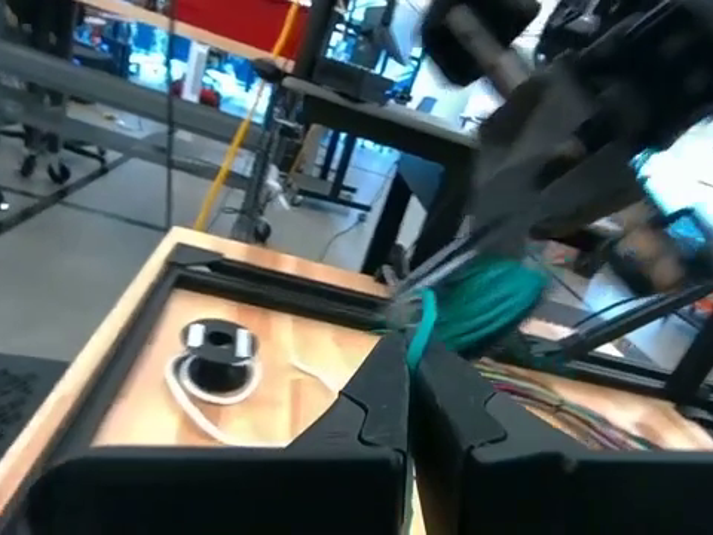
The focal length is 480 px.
Of pixel (280, 51) and pixel (140, 335), is the latter farther from the camera? Return a boolean.
Answer:
false
What's the camera's distance to pixel (318, 254) in centimetres?
Answer:
277 centimeters
Could you figure out which of pixel (104, 305) and pixel (483, 216) is farther away?
Answer:
pixel (104, 305)
the depth at pixel (297, 201) in centimetres?
Answer:
358 centimeters
Pixel (499, 89) — depth in centimetres?
Answer:
23 centimeters
What's the as-the-crow-flies distance from pixel (499, 89) to pixel (483, 216) in centimetres?
Answer:
7 centimeters
Between pixel (104, 305) and pixel (318, 254), how far is it in centimetres?
Answer:
127 centimeters
